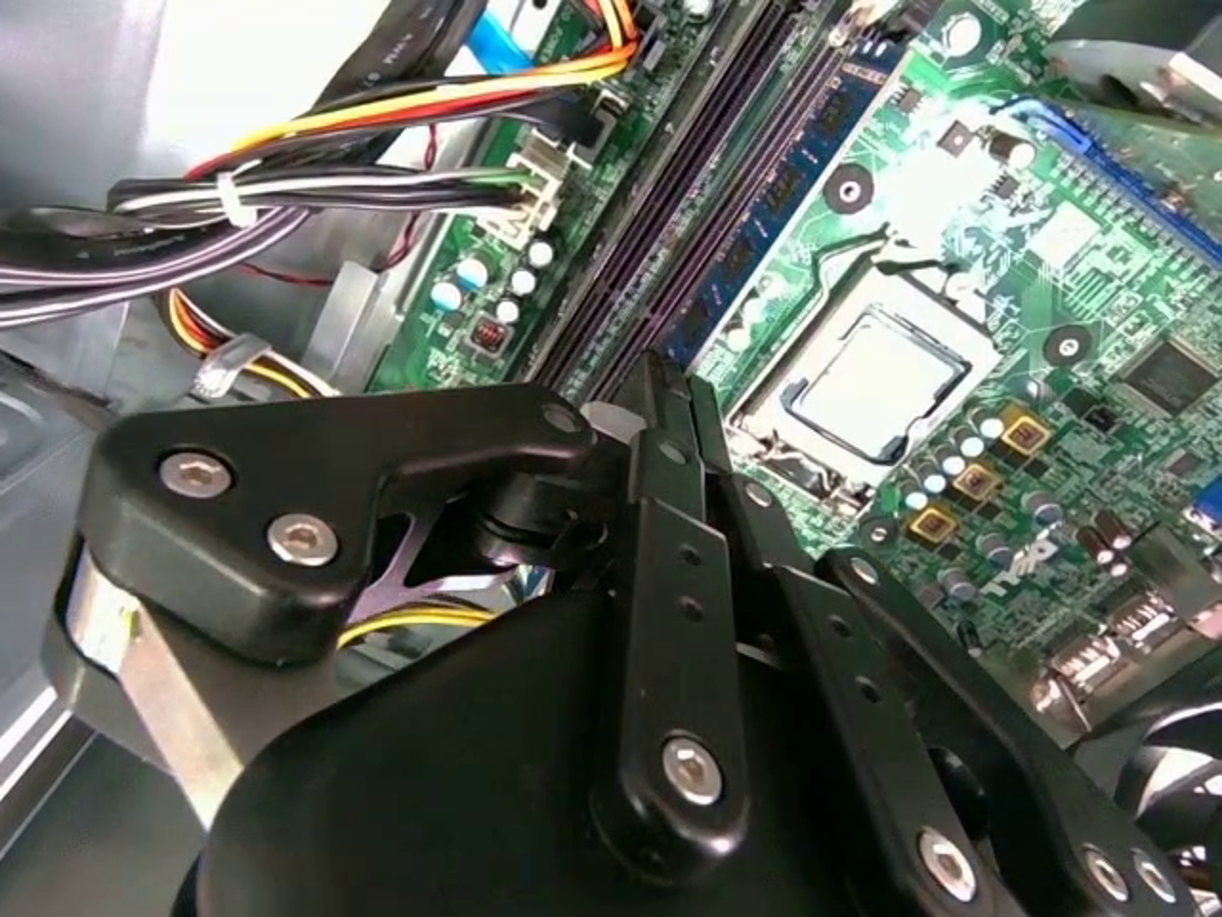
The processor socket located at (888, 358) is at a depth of 20.0 centimeters.
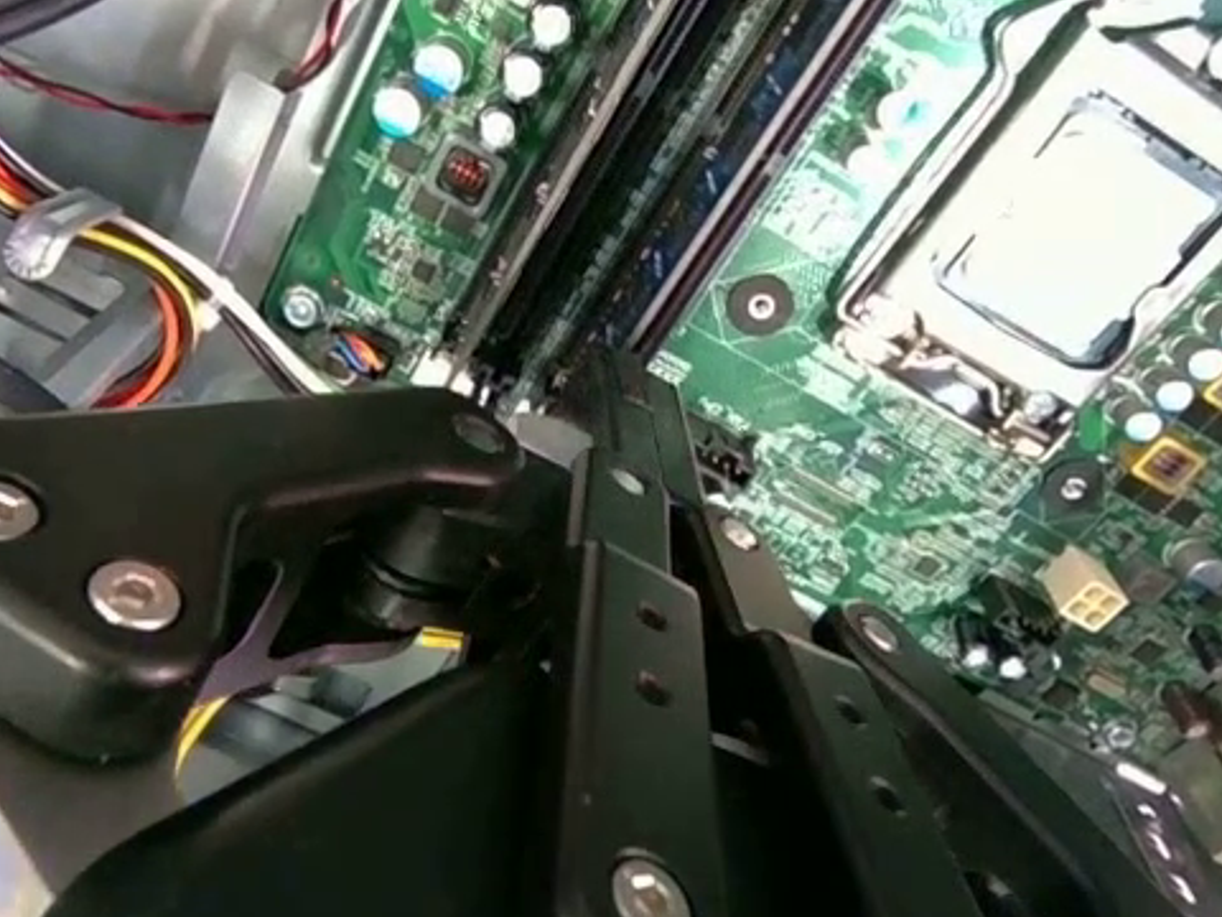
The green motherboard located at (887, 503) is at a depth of 20.5 centimeters.
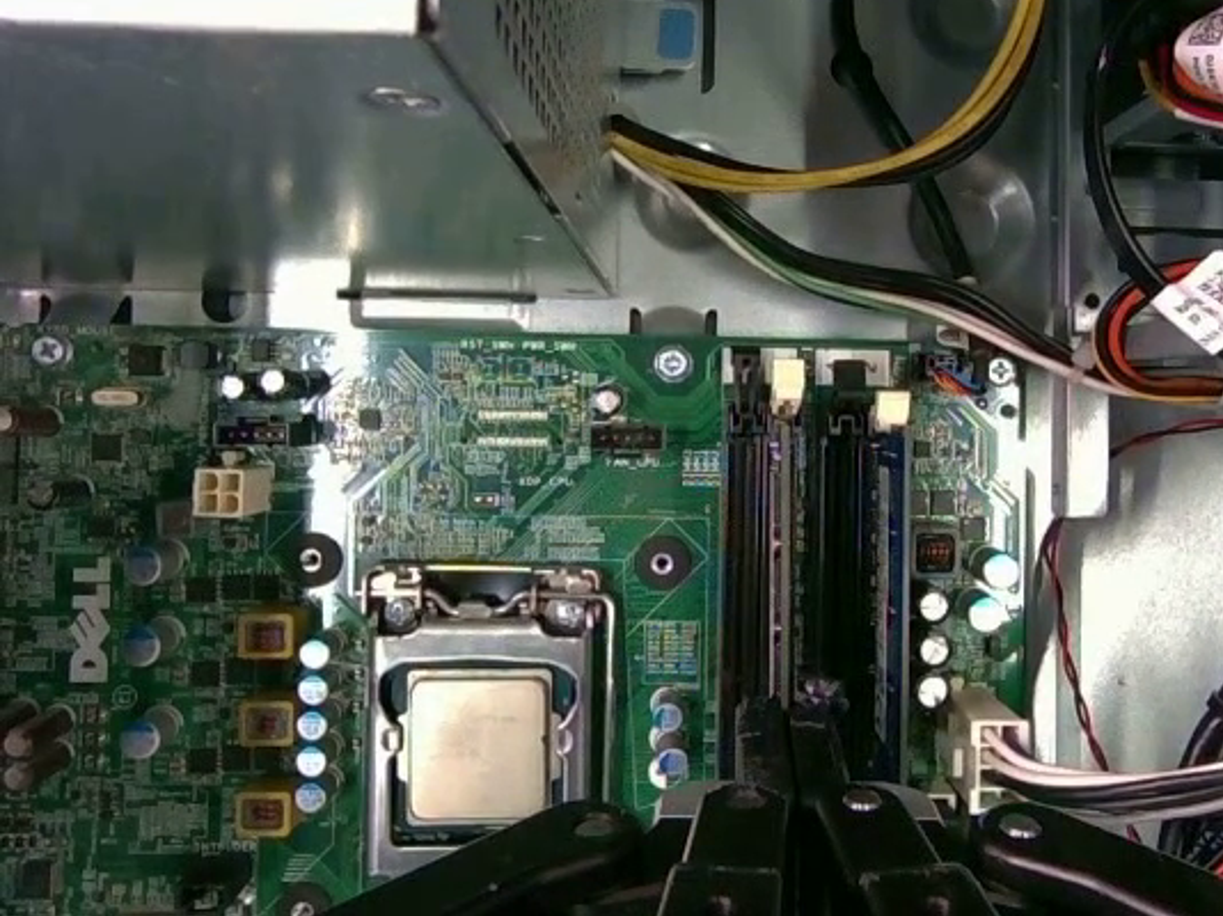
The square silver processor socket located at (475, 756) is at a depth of 18.9 centimeters.
